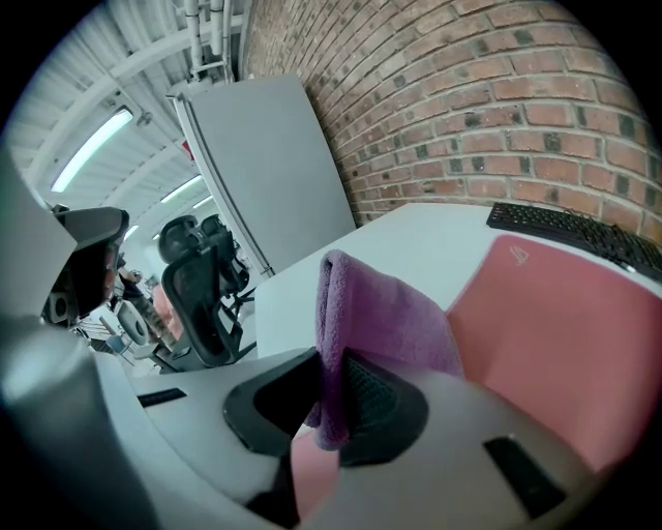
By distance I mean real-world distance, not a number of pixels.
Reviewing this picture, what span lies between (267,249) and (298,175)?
34.6 centimetres

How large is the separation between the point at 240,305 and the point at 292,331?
188.6 cm

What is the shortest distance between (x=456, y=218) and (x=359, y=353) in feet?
1.277

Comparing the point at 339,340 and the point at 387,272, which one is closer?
the point at 339,340

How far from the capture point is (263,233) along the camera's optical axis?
1.979 ft

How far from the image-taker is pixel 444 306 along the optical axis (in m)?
0.152

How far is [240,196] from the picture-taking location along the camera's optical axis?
0.517 metres

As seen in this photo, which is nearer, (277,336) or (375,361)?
(375,361)

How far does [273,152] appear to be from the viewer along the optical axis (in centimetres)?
52.0

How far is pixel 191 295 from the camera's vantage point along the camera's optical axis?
0.633 meters

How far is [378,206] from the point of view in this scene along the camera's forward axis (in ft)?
2.251

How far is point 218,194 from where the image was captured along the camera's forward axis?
467 millimetres

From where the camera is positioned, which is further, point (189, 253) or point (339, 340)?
point (189, 253)

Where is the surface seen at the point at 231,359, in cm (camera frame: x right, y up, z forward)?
(-59.0, -52.9, 75.0)

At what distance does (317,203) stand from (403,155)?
0.406 m

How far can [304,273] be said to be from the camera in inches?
13.72

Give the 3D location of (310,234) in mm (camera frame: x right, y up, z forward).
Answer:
(-96, 164, 708)
